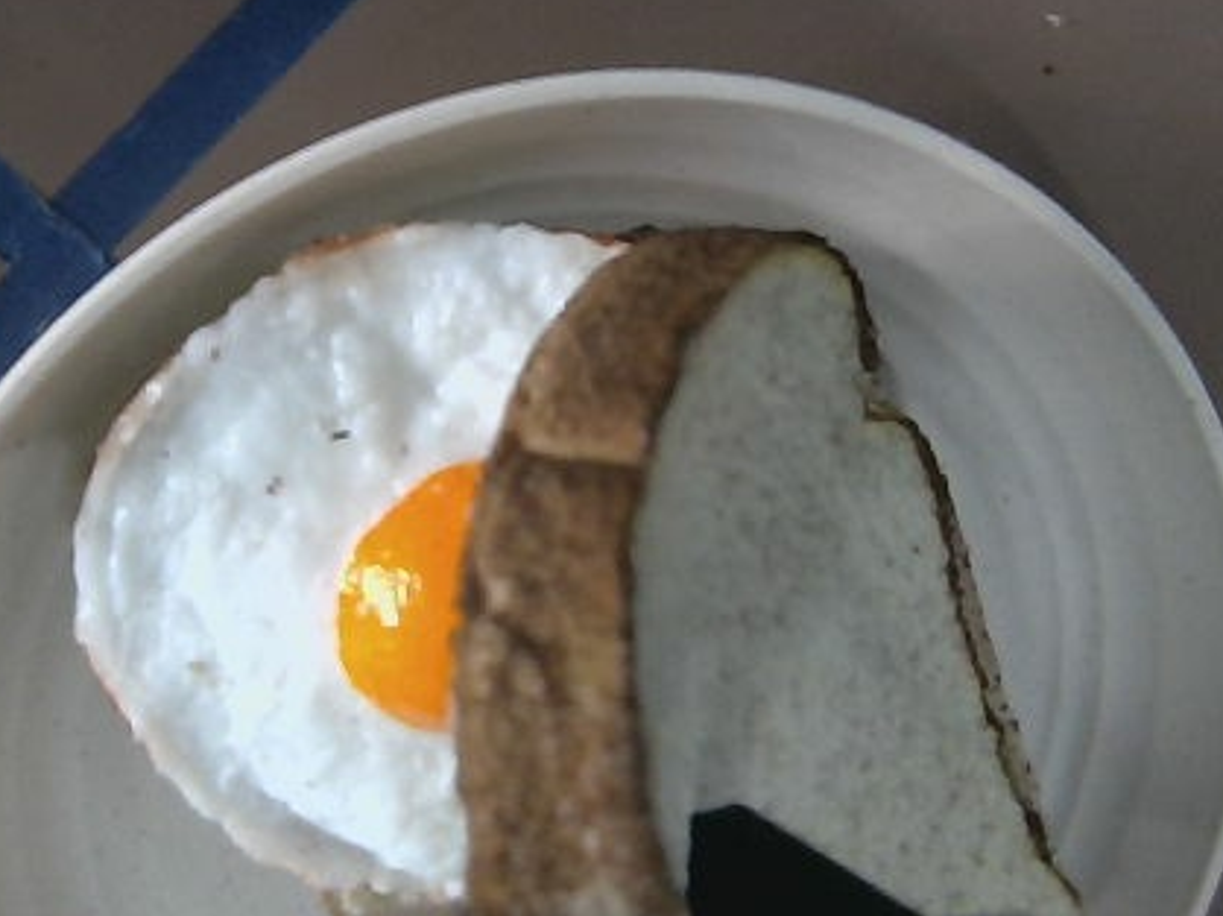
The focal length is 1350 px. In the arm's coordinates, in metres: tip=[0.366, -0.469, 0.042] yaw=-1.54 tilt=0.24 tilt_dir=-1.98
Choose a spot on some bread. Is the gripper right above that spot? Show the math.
Bread: pixel (718, 598)
Going straight down, the gripper lands at: (543, 691)
Offset right in the picture ~ 0.003 m
Offset up in the picture ~ 0.039 m
Picture right, in the arm's axes = (cos(yaw), sin(yaw)) = (cos(-1.54), sin(-1.54)) = (0.031, -1.000)
Picture up, in the arm's axes = (-sin(yaw), cos(yaw)) = (1.000, 0.031)
Move = offset right * picture right + offset up * picture up = 0.003 * (0.031, -1.000) + 0.039 * (1.000, 0.031) = (0.039, -0.002) m
Target = tip + move = (0.366, -0.469) + (0.039, -0.002) = (0.405, -0.471) m
Distance to move = sqrt(0.039**2 + (-0.002)**2) = 0.039 m
Lined up (within 0.02 m)? 0.039 >= 0.02, so no
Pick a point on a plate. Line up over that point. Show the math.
Plate: pixel (10, 856)
Going straight down, the gripper lands at: (543, 691)
Offset right in the picture ~ -0.075 m
Offset up in the picture ~ -0.011 m
Picture right, in the arm's axes = (cos(yaw), sin(yaw)) = (cos(-1.54), sin(-1.54)) = (0.031, -1.000)
Picture up, in the arm's axes = (-sin(yaw), cos(yaw)) = (1.000, 0.031)
Move = offset right * picture right + offset up * picture up = -0.075 * (0.031, -1.000) + (-0.011) * (1.000, 0.031) = (-0.013, 0.075) m
Target = tip + move = (0.366, -0.469) + (-0.013, 0.075) = (0.353, -0.394) m
Distance to move = sqrt((-0.013)**2 + 0.075**2) = 0.076 m
Lined up before the move (within 0.02 m)? 0.076 >= 0.02, so no
